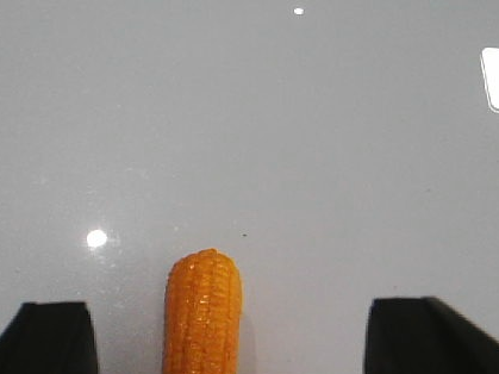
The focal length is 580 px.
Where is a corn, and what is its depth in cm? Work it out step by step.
Pixel: (203, 373)
Endpoints: (162, 365), (237, 369)
Size in the image = sqrt((237 - 162)**2 + (369 - 365)**2) = 75 px
True size ~ 3.9 cm
Depth = focal length * true size / size in the image = 580 * 3.9 / 75 = 30.2 cm
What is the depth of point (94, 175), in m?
0.421
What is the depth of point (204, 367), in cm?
30.0
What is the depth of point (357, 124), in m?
0.454
